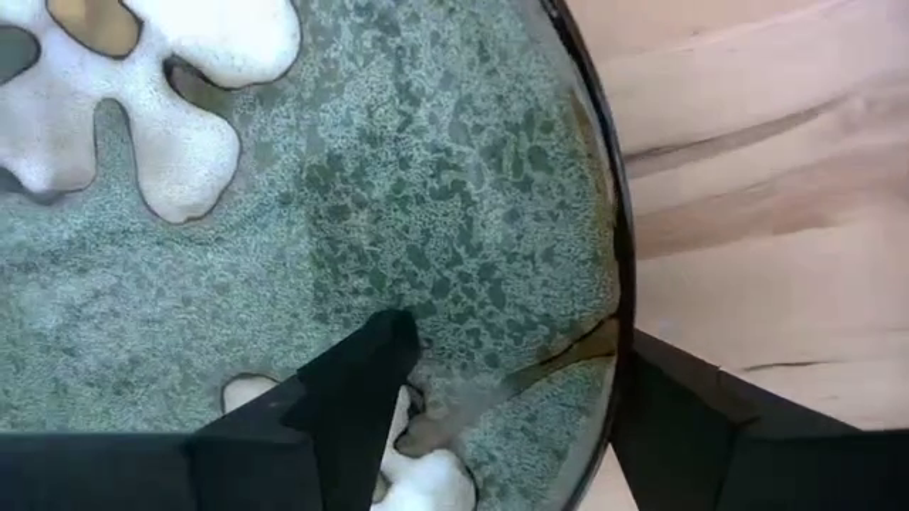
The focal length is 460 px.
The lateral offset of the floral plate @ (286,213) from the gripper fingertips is 4.5 cm left.
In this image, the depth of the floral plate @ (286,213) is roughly 9.5 cm.
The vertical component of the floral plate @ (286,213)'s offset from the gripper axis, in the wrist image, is 3.1 cm up.
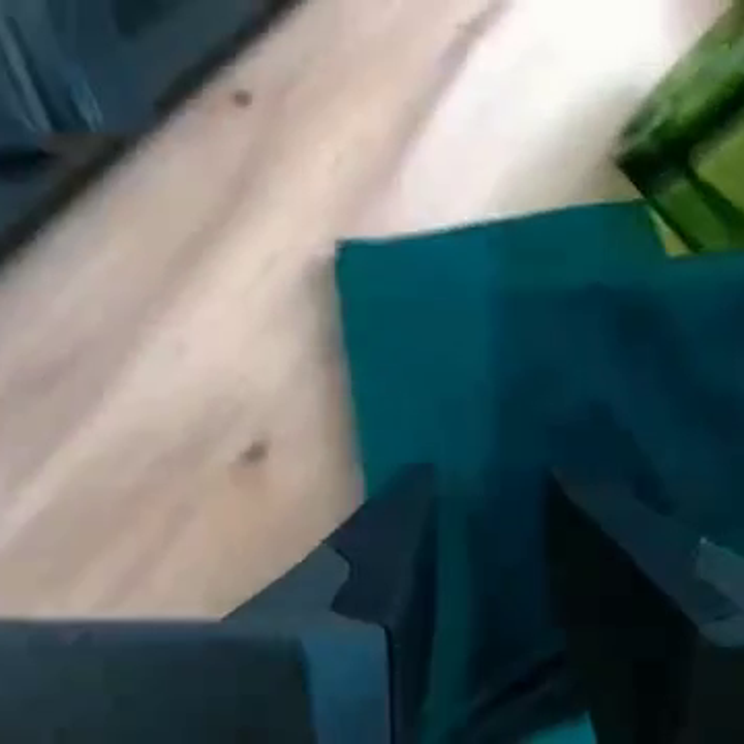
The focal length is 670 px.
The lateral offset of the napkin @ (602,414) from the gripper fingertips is 2.0 cm right.
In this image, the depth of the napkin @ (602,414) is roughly 12.3 cm.
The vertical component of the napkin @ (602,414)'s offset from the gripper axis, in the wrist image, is 0.7 cm up.
